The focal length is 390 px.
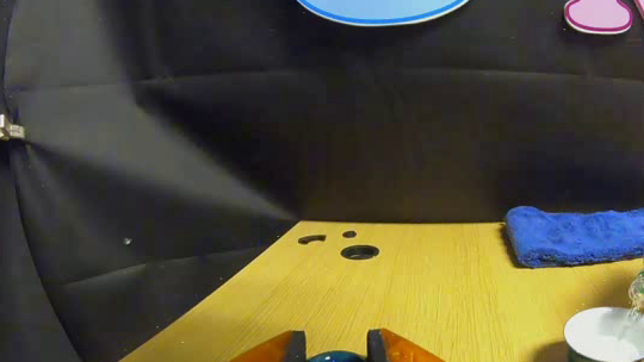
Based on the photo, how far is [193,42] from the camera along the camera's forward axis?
0.56 meters

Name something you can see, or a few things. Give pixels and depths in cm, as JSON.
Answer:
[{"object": "wooden table", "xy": [446, 294], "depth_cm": 41.8}, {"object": "blue towel", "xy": [577, 235], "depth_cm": 48.4}]

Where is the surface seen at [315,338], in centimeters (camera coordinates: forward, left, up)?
(33.8, 0.7, -17.0)

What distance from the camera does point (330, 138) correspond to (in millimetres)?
607

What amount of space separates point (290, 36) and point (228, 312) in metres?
0.43

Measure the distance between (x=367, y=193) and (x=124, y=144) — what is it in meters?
0.44

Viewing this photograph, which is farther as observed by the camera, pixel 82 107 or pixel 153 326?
pixel 153 326

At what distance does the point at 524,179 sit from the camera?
0.56m

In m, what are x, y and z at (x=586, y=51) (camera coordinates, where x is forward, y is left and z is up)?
(0.423, -0.374, 0.203)

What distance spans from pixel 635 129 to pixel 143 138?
0.82 meters

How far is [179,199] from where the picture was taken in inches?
26.93

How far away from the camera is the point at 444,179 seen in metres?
0.60

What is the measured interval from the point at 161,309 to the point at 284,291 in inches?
14.92

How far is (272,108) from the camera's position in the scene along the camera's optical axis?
594mm

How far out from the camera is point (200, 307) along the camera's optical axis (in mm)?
395

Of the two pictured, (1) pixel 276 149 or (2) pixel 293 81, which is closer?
(2) pixel 293 81

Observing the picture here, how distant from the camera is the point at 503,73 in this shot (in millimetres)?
476
